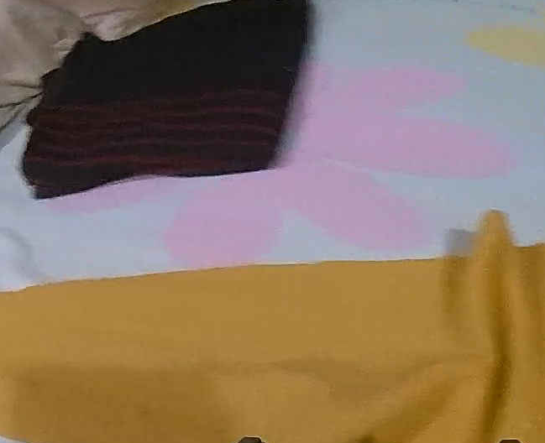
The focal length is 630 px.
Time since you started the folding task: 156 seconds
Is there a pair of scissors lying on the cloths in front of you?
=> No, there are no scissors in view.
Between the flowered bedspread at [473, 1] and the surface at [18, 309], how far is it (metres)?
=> 0.438
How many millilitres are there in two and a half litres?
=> There are 2,500 millilitres in two and a half litres.
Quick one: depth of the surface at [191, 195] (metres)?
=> 0.383
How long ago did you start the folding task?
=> 156 seconds ago
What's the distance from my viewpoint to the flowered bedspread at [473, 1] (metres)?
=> 0.514
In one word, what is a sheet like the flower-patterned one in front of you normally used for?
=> Bedding
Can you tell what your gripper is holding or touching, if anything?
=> Not for certain, as only small dark tips show at the bottom edge, over the mustard-yellow cloth.
